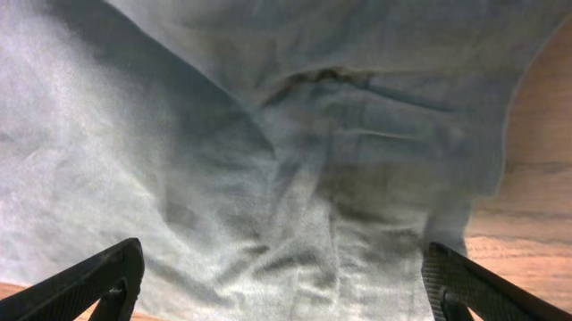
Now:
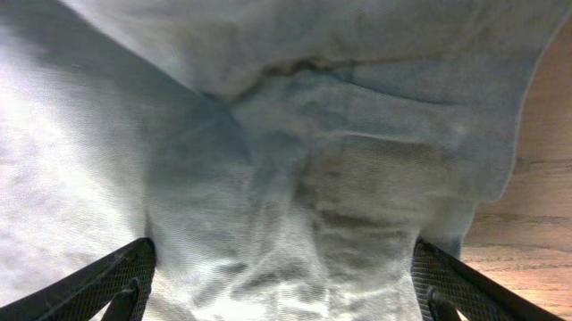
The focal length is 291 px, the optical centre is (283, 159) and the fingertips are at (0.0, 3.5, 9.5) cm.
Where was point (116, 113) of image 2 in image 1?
[163, 108]
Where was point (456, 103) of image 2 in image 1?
[454, 110]
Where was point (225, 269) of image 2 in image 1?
[249, 250]
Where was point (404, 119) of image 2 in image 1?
[411, 121]
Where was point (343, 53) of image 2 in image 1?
[362, 66]
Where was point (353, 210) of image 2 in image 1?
[366, 206]
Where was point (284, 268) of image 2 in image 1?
[302, 255]
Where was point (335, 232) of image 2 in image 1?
[349, 225]
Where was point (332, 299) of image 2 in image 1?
[342, 287]
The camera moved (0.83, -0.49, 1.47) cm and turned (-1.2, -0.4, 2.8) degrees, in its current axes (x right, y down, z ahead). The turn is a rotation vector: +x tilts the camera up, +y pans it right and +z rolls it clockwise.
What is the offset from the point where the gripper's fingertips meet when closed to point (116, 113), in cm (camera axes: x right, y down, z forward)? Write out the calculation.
Same point in image 1: (163, 108)
Lens distortion: small
With the camera's turn undone = (163, 108) rotated by (1.2, 0.4, -2.8) degrees = (162, 108)
Parallax in x = 162 − 116 = 46 px
Pixels from centre = 162 − 283 = -121 px
Depth = (focal length × move right − pixels from centre × move ahead) / parallax = (291 × 0.83 − (-121) × 1.47) / 46 = (241.53 − (-177.87)) / 46 = 419.4 / 46 = 9.1 cm
Right of the camera = (x − centre x) × depth / focal length = (116 − 283) × 9.1 / 291 = -5.2 cm
Down from the camera = (y − centre y) × depth / focal length = (113 − 159) × 9.1 / 291 = -1.4 cm
From the fingertips = (right, down, depth) − fingertips = (-5.2, -1.4, 9.1) − (0.0, 3.5, 9.5) = (-5.2, -4.9, -0.4) cm
Between the fingers? no
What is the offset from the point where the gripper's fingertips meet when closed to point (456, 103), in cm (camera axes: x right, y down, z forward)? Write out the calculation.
Same point in image 1: (454, 110)
Lens distortion: small
With the camera's turn undone = (454, 110) rotated by (1.2, 0.4, -2.8) degrees = (455, 95)
Parallax in y = 95 − 103 = -8 px, too small to triangulate
Estimated depth ≈ 7.7 cm
Right of the camera = (x − centre x) × depth / focal length = (456 − 283) × 7.7 / 291 = 4.6 cm
Down from the camera = (y − centre y) × depth / focal length = (103 − 159) × 7.7 / 291 = -1.5 cm
From the fingertips = (right, down, depth) − fingertips = (4.6, -1.5, 7.7) − (0.0, 3.5, 9.5) = (4.6, -5.0, -1.8) cm
Between the fingers? no
